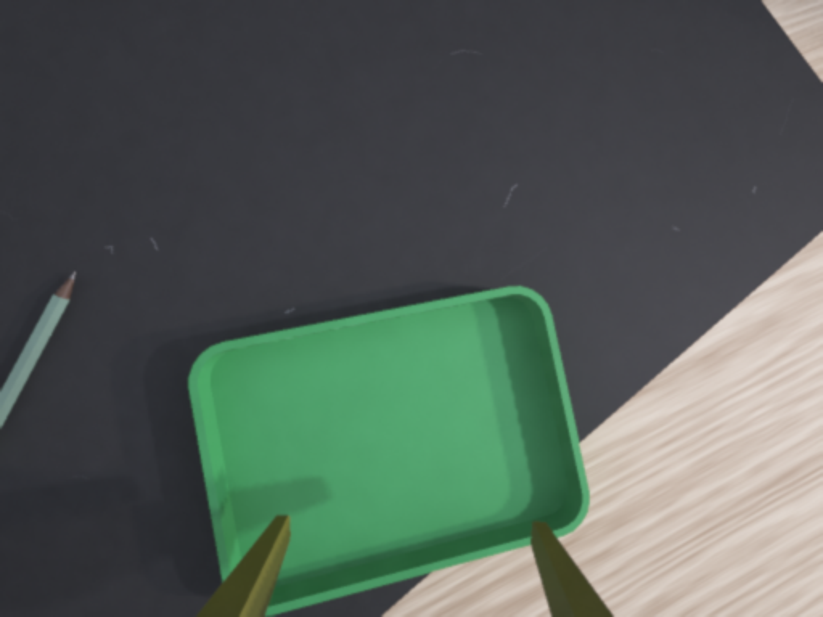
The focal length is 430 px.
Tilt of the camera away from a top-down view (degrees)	7
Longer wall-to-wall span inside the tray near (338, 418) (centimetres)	16.6
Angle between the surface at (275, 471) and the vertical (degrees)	90
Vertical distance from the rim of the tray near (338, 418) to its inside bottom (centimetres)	1.5
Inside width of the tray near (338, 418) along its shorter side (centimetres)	11.5
